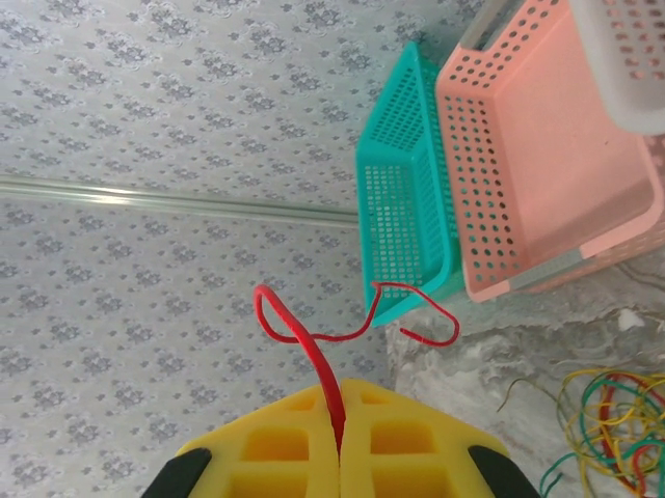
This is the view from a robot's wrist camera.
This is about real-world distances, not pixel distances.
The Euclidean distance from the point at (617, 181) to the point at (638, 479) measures two hundred forty-three millimetres.
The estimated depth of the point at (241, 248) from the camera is nine hundred eleven millimetres.
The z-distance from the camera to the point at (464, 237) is four hundred thirty-seven millimetres.
